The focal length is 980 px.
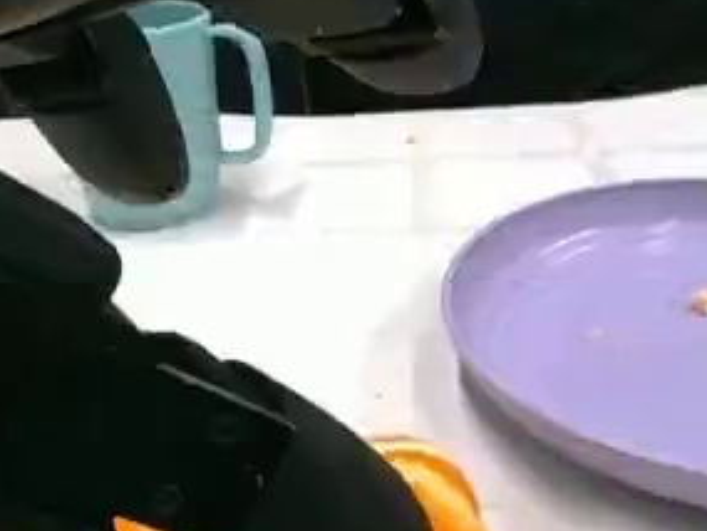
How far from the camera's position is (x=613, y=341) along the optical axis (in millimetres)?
340

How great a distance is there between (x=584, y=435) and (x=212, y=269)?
20.4 centimetres

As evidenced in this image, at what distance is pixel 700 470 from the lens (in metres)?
0.242

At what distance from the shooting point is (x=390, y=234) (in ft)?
1.440

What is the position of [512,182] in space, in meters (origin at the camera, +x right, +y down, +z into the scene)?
(0.077, -0.041, 0.483)

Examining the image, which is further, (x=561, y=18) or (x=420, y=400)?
(x=561, y=18)

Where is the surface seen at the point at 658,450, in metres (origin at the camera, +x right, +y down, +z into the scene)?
(0.087, 0.053, 0.291)

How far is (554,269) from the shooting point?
37.7 centimetres

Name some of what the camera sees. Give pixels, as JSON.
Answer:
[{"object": "light-blue mug", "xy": [192, 117]}]

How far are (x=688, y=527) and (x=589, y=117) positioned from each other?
0.331 metres

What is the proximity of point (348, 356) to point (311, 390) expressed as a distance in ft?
0.080

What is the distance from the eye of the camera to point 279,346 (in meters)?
0.361

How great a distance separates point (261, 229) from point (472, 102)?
1.534 ft

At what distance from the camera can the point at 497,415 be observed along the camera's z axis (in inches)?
12.43

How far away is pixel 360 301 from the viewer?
38.6 cm

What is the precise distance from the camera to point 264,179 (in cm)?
50.8

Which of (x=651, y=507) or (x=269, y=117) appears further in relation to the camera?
(x=269, y=117)

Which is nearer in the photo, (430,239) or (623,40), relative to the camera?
(430,239)
